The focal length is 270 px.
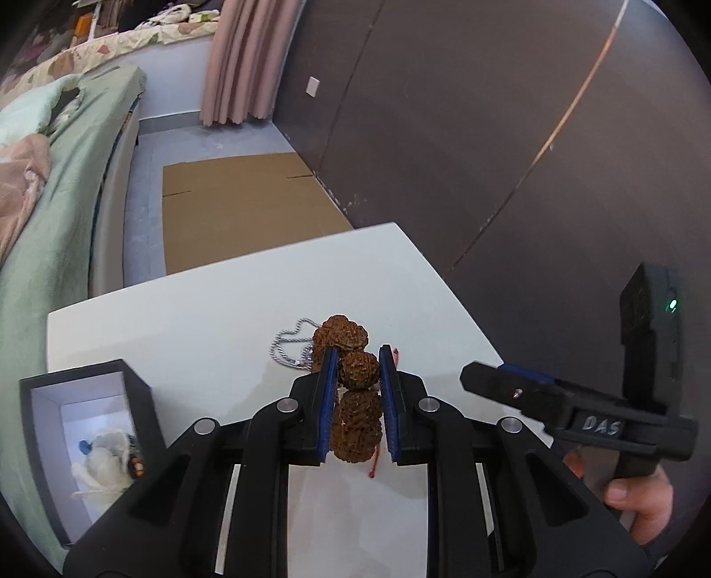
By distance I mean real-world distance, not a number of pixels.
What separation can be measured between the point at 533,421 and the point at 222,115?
169.2cm

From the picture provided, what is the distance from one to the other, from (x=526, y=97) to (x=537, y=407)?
0.648 metres

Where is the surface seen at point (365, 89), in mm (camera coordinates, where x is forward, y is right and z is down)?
(795, 35, -699)

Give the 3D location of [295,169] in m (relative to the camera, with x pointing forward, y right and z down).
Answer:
(1.193, -0.284, -0.549)

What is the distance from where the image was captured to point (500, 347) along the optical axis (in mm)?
651

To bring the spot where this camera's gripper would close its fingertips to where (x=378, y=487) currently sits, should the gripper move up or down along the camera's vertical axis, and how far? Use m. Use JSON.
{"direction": "down", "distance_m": 0.124}

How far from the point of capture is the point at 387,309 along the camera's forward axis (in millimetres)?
281

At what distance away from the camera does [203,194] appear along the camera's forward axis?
2.983 feet

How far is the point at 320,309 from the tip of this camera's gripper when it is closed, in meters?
0.130

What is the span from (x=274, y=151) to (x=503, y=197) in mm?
1135

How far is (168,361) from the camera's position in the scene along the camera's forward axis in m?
0.175

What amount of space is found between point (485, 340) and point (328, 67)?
1.213 meters

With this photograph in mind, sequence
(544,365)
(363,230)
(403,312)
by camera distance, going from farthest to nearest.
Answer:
(544,365)
(363,230)
(403,312)

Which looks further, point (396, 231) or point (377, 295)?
point (396, 231)

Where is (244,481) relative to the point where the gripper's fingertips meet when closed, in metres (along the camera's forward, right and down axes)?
(-0.084, -0.025, 0.010)

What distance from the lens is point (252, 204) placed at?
3.149ft

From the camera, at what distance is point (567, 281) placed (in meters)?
0.469

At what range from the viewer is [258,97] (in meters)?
1.211

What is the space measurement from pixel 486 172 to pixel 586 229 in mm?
280

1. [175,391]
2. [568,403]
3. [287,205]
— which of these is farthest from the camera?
[287,205]

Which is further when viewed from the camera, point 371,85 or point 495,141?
point 371,85

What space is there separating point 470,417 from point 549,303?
44.8 cm

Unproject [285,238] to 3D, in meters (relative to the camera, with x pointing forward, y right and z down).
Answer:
(0.912, -0.240, -0.162)

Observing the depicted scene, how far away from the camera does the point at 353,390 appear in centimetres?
12.0

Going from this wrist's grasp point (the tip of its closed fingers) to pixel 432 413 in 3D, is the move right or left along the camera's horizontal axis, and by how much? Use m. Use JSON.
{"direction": "right", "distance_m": 0.023}

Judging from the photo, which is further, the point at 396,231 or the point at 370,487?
the point at 396,231

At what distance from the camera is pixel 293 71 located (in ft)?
3.694
